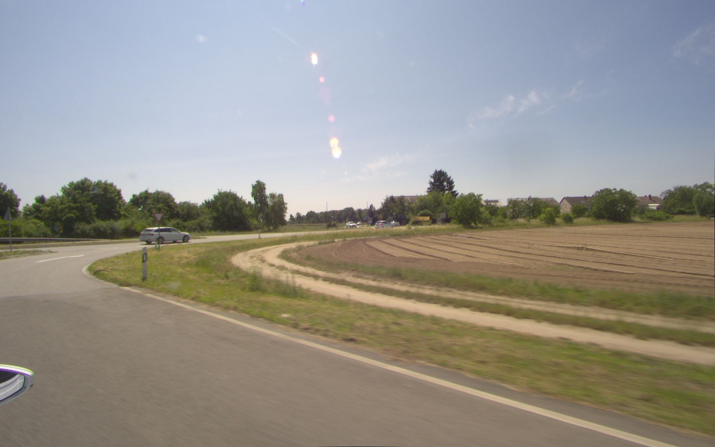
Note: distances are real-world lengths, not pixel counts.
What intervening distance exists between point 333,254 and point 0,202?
65.4m

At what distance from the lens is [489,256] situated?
1898 cm

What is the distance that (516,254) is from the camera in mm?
20880

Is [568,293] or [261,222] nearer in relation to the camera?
[568,293]

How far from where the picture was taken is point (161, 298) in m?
8.28

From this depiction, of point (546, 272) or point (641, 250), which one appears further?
point (641, 250)

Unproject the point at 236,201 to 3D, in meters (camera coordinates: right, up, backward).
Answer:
(-25.82, 5.82, -77.80)

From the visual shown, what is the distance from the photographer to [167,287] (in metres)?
9.60

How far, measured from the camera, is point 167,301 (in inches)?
315

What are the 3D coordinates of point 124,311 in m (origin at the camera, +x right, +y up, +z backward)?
(-4.46, -1.49, -6.98)

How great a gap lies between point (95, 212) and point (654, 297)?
7472 cm

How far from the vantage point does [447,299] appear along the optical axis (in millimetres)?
8560

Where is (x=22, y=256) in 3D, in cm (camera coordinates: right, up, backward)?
(-1889, -140, -2062)

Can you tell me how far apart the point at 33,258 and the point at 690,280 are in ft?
91.2

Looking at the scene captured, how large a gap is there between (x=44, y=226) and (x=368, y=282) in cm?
6257

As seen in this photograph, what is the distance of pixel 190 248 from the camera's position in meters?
27.2

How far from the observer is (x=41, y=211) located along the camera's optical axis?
63092mm

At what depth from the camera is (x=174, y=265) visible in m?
16.9

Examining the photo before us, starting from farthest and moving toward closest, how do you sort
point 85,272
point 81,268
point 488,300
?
point 81,268 → point 85,272 → point 488,300

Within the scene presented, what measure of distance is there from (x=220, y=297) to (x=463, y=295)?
5.60 metres

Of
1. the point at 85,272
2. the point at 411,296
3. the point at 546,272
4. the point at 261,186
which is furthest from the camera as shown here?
the point at 261,186

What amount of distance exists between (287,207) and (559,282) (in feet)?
221

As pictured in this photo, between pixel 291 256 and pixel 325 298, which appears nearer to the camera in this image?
pixel 325 298
